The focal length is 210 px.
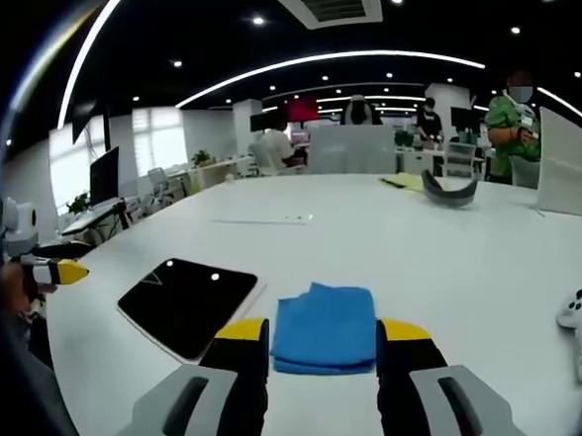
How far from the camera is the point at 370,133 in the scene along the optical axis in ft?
3.137

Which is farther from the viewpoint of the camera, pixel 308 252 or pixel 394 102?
pixel 394 102

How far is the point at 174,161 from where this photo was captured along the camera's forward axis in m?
4.487

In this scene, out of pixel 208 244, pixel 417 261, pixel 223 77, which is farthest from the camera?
pixel 223 77

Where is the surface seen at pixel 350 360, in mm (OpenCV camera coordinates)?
(47, 119, 140)

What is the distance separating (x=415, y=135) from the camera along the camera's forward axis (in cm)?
279.4

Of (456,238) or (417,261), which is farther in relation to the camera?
(456,238)

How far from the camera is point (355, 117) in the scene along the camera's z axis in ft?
6.935

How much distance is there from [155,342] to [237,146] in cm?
665.9

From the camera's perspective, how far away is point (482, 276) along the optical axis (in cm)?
18.8

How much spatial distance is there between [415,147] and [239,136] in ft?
16.087

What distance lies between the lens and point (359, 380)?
124 mm

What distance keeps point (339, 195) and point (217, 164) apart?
3460 mm

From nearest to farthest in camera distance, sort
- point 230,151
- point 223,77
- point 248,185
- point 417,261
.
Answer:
point 417,261
point 248,185
point 223,77
point 230,151

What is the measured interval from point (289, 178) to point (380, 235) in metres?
0.681

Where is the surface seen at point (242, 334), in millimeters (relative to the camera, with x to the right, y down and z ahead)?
(-23, 52, 82)

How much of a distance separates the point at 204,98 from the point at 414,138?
5.158 metres

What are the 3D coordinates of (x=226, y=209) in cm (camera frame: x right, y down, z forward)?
(-20.3, -2.9, 63.2)

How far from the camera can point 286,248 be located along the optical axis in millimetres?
352

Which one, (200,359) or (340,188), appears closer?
(200,359)

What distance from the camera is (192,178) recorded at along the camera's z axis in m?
3.620

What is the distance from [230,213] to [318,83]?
585.0 cm

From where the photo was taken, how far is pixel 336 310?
0.640 feet
